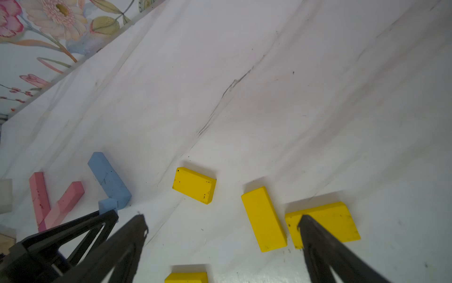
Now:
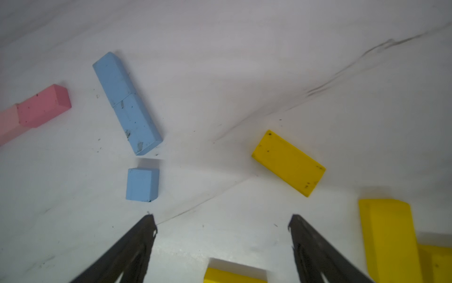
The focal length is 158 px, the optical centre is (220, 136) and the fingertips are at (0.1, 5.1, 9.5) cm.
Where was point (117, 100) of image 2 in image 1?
[102, 179]
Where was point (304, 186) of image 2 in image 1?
[203, 197]
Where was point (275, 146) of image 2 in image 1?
[182, 177]
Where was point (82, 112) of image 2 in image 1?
[90, 192]
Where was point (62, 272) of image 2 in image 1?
out of view
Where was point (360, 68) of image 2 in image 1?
[223, 105]
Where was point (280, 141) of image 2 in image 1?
[184, 173]
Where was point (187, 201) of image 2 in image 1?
[151, 230]
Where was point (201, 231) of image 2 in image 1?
[163, 248]
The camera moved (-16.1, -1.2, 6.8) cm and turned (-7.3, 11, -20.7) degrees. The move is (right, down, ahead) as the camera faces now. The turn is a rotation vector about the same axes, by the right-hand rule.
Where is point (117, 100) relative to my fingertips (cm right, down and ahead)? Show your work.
Same point in image 1: (102, 179)
Lens distortion: small
With the camera's turn undone = (102, 179) rotated by (7.3, -11, 20.7) degrees = (42, 106)
Shift in x = 42 − 117 = -75 px
Pixels from centre = 42 − 220 = -178 px
Depth = (focal length × move right − pixels from centre × move ahead) ÷ shift = (158 × (-16.1) − (-178) × 6.8) ÷ (-75) = (-2543.8 − (-1210.4)) ÷ (-75) = -1333.4 ÷ (-75) = 17.8 cm
Right of the camera ≈ -11.6 cm
Down from the camera ≈ -3.7 cm
From the fingertips = (right, down, depth) − fingertips = (-11.6, -3.7, 17.8) − (0.1, 5.1, 9.5) = (-11.7, -8.8, 8.3) cm
Between the fingers? no
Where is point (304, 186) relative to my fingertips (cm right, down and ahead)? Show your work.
Same point in image 1: (203, 197)
Lens distortion: small
With the camera's turn undone = (203, 197) rotated by (7.3, -11, 20.7) degrees = (156, 162)
Shift in x = 156 − 304 = -148 px
Pixels from centre = 156 − 220 = -64 px
Depth = (focal length × move right − pixels from centre × move ahead) ÷ shift = (158 × (-16.1) − (-64) × 6.8) ÷ (-148) = (-2543.8 − (-435.2)) ÷ (-148) = -2108.6 ÷ (-148) = 14.2 cm
Right of the camera ≈ 7.5 cm
Down from the camera ≈ 4.2 cm
From the fingertips = (right, down, depth) − fingertips = (7.5, 4.2, 14.2) − (0.1, 5.1, 9.5) = (7.4, -0.9, 4.7) cm
Between the fingers? no
